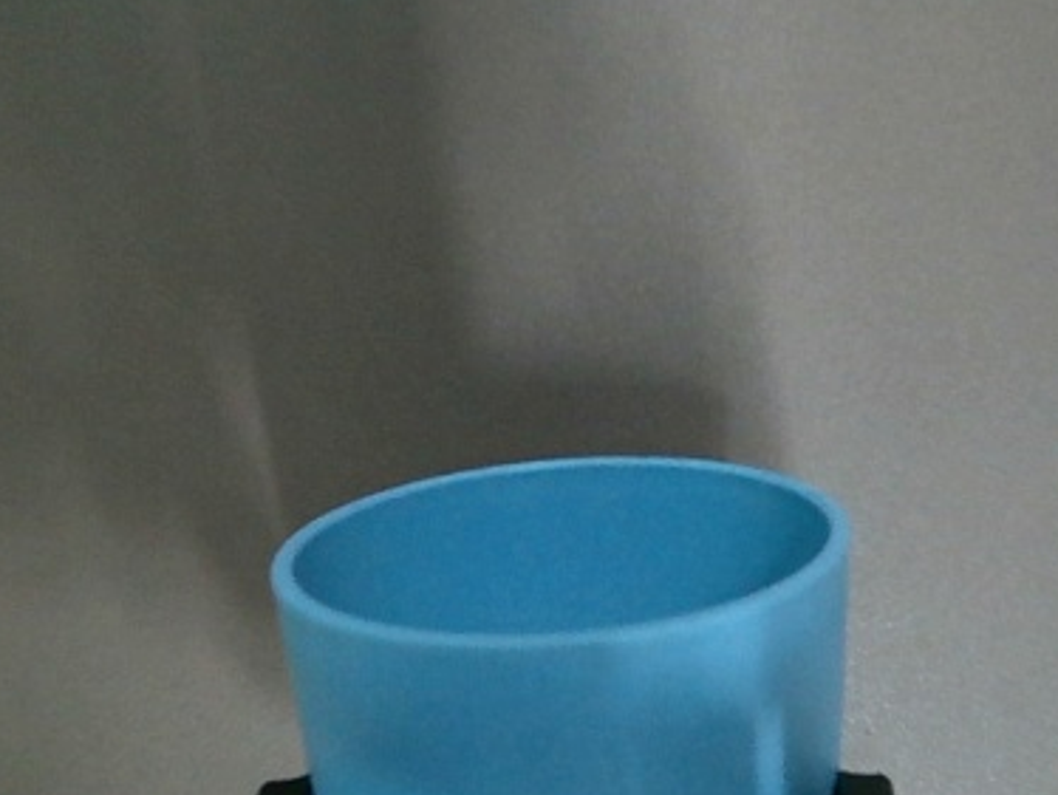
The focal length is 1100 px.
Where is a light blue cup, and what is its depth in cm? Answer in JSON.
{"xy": [567, 666], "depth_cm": 11.9}
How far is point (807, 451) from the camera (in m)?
0.19
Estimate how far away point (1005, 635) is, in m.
0.20
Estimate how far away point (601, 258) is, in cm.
18.5
